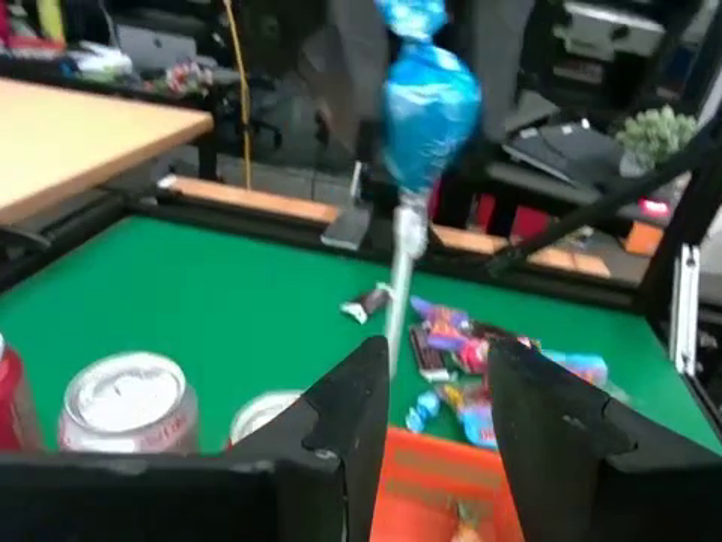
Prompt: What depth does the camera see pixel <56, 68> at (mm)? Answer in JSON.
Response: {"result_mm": 1795}

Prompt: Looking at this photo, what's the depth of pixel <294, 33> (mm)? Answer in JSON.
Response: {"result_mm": 142}

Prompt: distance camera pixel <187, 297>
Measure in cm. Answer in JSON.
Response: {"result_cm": 53.5}

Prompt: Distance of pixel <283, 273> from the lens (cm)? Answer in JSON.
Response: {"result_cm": 60.5}

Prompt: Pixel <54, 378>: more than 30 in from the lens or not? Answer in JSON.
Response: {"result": false}

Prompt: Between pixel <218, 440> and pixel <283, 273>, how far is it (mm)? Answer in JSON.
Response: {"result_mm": 263}

